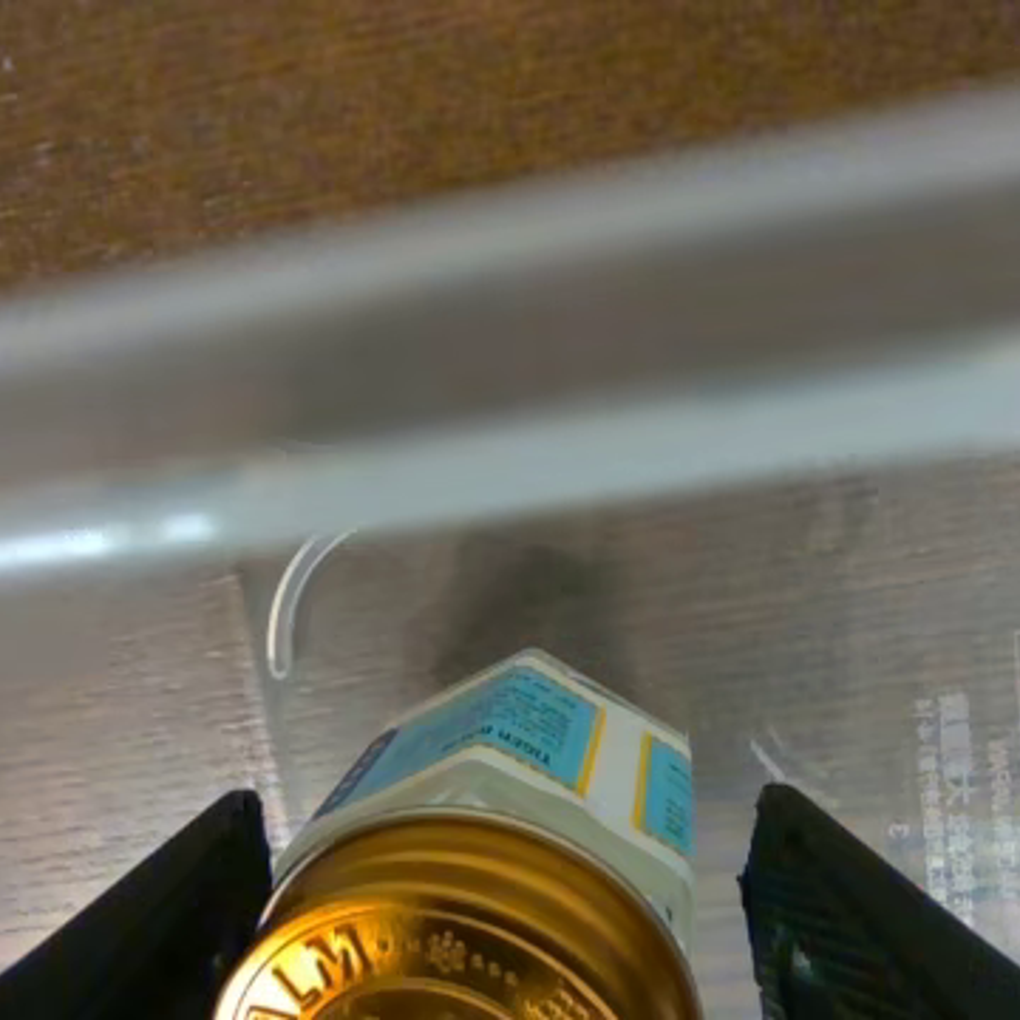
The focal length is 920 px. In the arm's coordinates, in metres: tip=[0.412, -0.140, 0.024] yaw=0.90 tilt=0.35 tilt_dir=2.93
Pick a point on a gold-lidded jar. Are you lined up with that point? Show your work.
Gold-lidded jar: at (449, 916)
Where the gripper would land: (510, 837)
Error right in the picture ≈ -0.001 m
Error up in the picture ≈ 0.007 m (measured in the arm's xy plane; from this camera angle, the point appears below the landing spot)
Picture right, in the arm's axes = (cos(yaw), sin(yaw)) = (cos(0.90), sin(0.90)) = (0.622, 0.783)
Picture up, in the arm's axes = (-sin(yaw), cos(yaw)) = (-0.783, 0.622)
Move = error right * picture right + error up * picture up = -0.001 * (0.622, 0.783) + 0.007 * (-0.783, 0.622) = (-0.006, 0.004) m
Goal = tip + move = (0.412, -0.140) + (-0.006, 0.004) = (0.406, -0.136) m
Distance to move = sqrt((-0.006)^2 + 0.004^2) = 0.007 m
Lined up (within 0.02 m)? 0.007 < 0.02, so yes
